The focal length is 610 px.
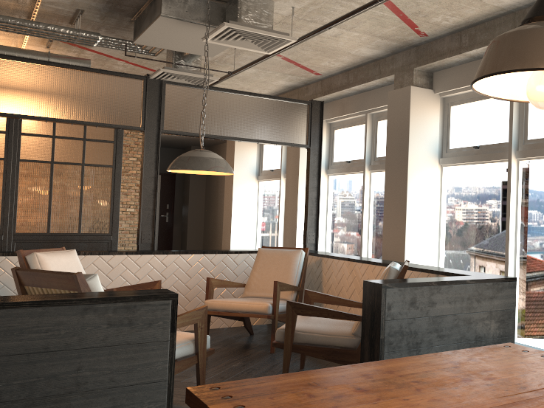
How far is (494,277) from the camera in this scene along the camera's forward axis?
4266 mm

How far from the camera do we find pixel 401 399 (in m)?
1.51

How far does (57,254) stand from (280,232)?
17.4 feet

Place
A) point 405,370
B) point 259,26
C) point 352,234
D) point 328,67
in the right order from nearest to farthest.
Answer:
point 405,370 < point 259,26 < point 328,67 < point 352,234

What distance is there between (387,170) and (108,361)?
4.24 m

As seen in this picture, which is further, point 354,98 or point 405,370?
point 354,98

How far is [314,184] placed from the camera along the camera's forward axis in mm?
8282

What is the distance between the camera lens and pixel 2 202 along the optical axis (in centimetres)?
805

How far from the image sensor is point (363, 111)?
8.07 meters

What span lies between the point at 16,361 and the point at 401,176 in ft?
14.2

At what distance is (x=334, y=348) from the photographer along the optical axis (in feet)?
14.5

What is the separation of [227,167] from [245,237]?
21.7 ft

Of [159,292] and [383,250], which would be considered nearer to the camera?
[159,292]

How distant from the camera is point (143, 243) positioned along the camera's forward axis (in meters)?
7.53

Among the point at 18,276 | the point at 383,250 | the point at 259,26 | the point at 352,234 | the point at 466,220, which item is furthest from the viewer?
the point at 352,234

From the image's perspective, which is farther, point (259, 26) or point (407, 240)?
point (407, 240)

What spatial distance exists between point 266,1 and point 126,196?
7394 mm

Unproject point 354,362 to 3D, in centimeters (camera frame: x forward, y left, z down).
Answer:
(438, -58, 113)

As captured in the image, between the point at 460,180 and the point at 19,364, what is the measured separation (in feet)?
14.9

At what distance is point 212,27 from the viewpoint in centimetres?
576

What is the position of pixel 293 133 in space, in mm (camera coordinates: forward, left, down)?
(8179, -284, -904)

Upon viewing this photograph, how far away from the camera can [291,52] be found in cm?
726

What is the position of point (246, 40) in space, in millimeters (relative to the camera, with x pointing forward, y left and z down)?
(5557, 202, -1400)
